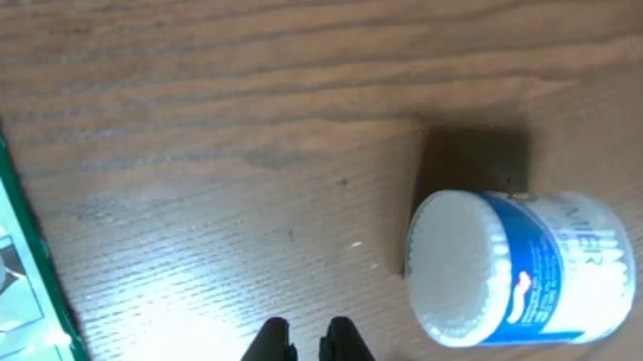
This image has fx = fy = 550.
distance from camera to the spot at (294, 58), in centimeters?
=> 25.9 cm
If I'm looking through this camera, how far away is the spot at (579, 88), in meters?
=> 0.332 m
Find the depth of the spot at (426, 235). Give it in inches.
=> 11.5 in
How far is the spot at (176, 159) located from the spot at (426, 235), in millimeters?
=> 134 mm
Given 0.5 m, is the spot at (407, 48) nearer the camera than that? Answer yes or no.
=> yes
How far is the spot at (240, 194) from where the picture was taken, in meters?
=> 0.265 m
